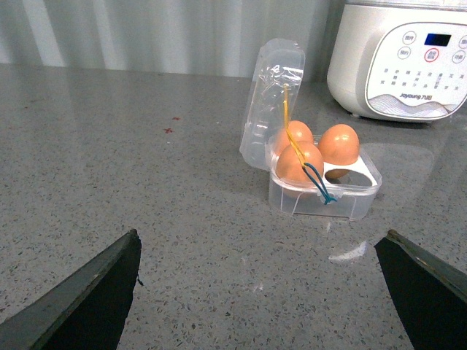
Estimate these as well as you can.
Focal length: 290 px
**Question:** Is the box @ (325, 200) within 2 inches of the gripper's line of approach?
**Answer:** no

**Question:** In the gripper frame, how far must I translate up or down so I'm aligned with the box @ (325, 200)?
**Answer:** down by 2.8 inches

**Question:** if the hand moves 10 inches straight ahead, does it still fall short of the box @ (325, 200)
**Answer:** no

